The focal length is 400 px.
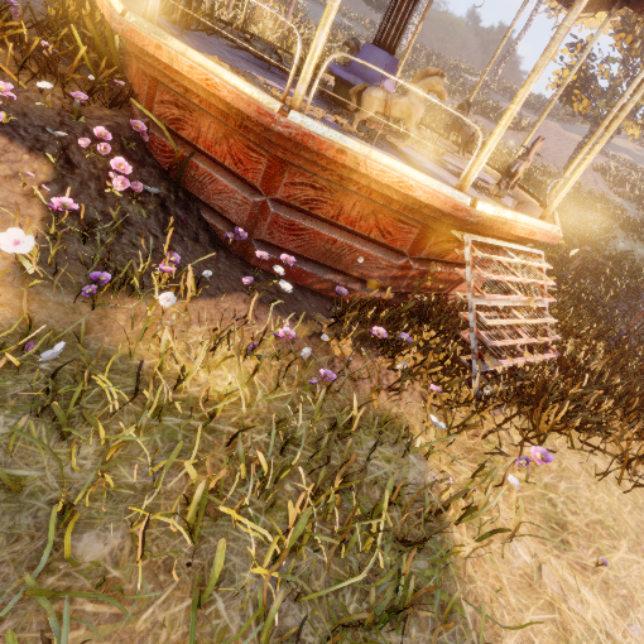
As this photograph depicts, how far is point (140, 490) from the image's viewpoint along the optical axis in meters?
2.21

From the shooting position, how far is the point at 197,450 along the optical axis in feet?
8.37

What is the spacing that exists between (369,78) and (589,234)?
977 centimetres

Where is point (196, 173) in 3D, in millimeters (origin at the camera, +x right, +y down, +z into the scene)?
(-1449, -1739, 4706)

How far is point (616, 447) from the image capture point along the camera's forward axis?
451 cm

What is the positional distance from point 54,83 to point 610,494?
7163mm

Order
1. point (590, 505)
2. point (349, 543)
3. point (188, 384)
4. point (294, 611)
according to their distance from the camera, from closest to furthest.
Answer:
point (294, 611) → point (349, 543) → point (188, 384) → point (590, 505)

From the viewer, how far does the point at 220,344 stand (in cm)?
353

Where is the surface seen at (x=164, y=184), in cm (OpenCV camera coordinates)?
(-183, -162, 478)

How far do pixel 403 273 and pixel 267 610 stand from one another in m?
3.82

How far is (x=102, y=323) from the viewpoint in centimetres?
315

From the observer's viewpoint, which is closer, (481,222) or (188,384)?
(188,384)

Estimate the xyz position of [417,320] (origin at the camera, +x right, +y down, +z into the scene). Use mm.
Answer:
(1224, -38, 5087)

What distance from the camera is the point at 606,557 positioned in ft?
10.2

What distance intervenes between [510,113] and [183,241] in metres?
3.60

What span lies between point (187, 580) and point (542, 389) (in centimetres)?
395

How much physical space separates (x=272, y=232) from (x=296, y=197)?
0.51 m

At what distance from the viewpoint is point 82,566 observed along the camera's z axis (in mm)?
1844

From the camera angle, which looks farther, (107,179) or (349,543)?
(107,179)

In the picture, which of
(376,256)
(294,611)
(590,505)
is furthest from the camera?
(376,256)

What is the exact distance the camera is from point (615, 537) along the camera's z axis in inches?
128

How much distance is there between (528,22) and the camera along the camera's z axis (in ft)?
120
